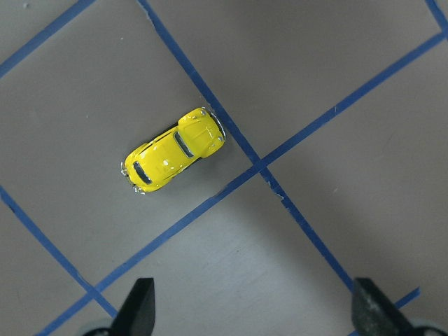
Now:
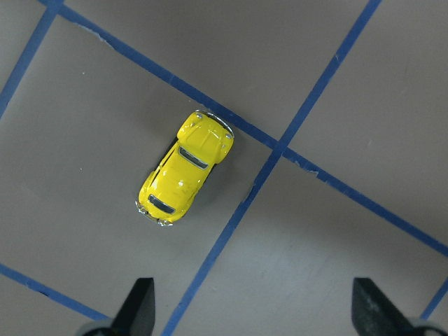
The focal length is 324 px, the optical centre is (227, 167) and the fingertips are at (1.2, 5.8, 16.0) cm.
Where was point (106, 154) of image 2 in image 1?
[113, 113]
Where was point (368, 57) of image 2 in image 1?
[361, 118]
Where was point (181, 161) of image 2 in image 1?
[173, 144]
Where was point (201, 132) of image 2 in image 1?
[199, 126]
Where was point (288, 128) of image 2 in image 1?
[273, 151]
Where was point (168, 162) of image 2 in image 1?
[161, 140]
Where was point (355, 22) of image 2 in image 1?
[361, 86]
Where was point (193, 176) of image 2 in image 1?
[178, 160]
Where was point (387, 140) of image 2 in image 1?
[351, 192]
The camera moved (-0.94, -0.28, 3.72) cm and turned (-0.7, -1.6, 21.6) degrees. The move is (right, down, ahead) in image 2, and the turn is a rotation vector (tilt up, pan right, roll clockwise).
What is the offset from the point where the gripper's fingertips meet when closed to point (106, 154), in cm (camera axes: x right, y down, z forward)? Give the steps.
Same point in image 1: (113, 113)
Lens distortion: small
Corrected for the turn = (113, 113) rotated by (0.7, 1.6, -21.6) degrees = (110, 153)
Disparity in x = 110 - 106 = 4 px, too small to triangulate
Depth ~ 29.4 cm
Right of the camera = (x - centre x) * depth / focal length = (106 - 227) * 29.4 / 324 = -11.0 cm
Down from the camera = (y - centre y) * depth / focal length = (154 - 167) * 29.4 / 324 = -1.2 cm
Offset = (right, down, depth) - fingertips = (-11.0, -1.2, 29.4) - (1.2, 5.8, 16.0) = (-12.2, -7.0, 13.4) cm
Would the fingertips close on that exact spot? no
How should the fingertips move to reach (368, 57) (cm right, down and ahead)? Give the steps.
Same point in image 1: (361, 118)
Lens distortion: small
Corrected for the turn = (361, 118) rotated by (0.7, 1.6, -21.6) degrees = (343, 65)
Disparity in x = 343 - 368 = -25 px
Pixels from centre = 343 - 227 = 116 px
Depth = (focal length * move right - pixels from centre * move ahead) / disparity = (324 * (-0.94) - 116 * 3.72) / (-25) = (-304.56 - 431.52) / (-25) = -736.08 / (-25) = 29.4 cm
Right of the camera = (x - centre x) * depth / focal length = (368 - 227) * 29.4 / 324 = 12.8 cm
Down from the camera = (y - centre y) * depth / focal length = (57 - 167) * 29.4 / 324 = -10.0 cm
Offset = (right, down, depth) - fingertips = (12.8, -10.0, 29.4) - (1.2, 5.8, 16.0) = (11.6, -15.8, 13.4) cm
Would the fingertips close on that exact spot? no
